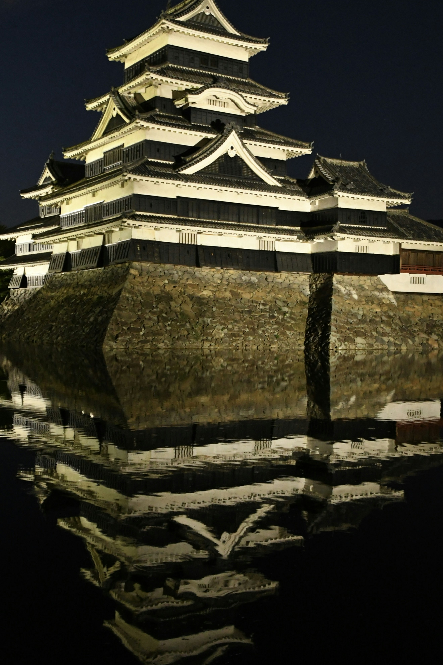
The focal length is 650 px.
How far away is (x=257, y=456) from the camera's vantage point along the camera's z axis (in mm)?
11186

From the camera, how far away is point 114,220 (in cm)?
3478

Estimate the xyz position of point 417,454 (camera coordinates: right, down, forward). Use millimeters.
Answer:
(3513, 2178, 12031)

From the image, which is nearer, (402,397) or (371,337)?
(402,397)

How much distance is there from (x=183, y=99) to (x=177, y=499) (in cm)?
3448

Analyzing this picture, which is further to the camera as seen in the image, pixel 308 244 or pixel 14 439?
pixel 308 244

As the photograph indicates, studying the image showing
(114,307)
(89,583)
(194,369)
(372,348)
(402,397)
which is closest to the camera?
(89,583)

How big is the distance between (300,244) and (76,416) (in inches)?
1126

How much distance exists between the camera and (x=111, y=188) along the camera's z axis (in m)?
37.2

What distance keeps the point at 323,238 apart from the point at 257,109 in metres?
10.6

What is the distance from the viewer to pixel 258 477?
9902 mm

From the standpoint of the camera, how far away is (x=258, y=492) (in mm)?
9127

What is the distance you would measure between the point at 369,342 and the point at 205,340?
33.9 ft

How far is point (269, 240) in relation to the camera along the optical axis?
39760mm

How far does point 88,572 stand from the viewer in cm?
647

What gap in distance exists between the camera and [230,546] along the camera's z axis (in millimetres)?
7112

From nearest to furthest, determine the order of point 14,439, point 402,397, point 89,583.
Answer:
point 89,583
point 14,439
point 402,397

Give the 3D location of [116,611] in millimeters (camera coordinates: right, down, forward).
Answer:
(-896, 2362, 5641)

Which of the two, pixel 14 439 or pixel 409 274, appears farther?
pixel 409 274

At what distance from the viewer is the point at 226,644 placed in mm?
5219

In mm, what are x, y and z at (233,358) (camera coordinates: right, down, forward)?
(540, 1222, 30803)

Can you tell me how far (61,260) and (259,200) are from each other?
46.7 feet

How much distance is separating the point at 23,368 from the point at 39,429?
46.7 feet
